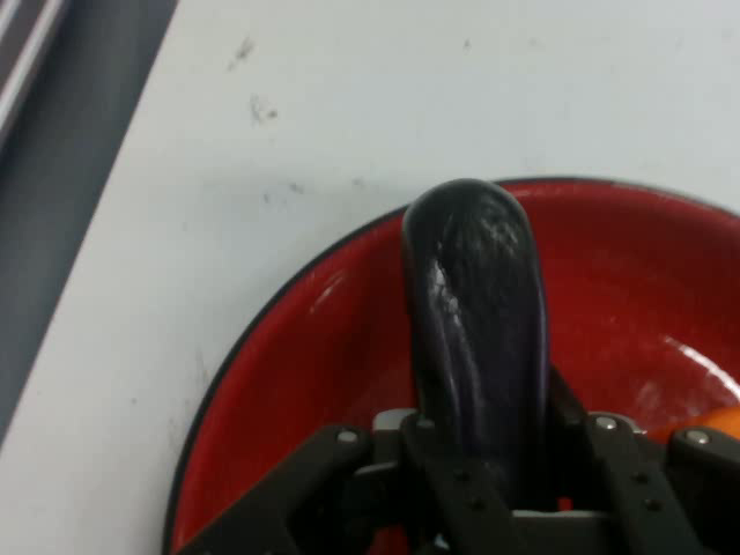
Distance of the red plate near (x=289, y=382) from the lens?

24 cm

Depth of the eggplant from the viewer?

16 cm

